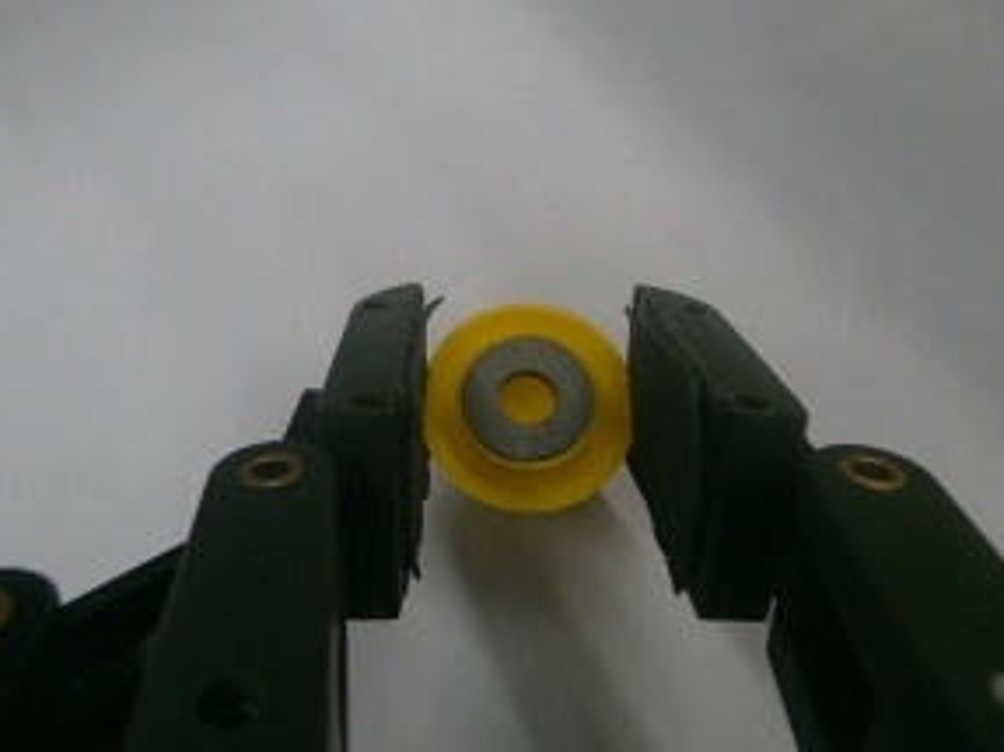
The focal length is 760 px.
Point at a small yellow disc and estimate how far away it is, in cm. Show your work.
Position in the image: (526, 435)
Edge pixels: (528, 306), (528, 508)
Apparent span = 508 - 306 = 202 px
Real span ≈ 2.5 cm
Depth = focal length × real span / apparent span = 760 × 2.5 / 202 = 9.4 cm
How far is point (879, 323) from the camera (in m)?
0.13
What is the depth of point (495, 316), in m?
0.09
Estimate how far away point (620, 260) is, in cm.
14.1
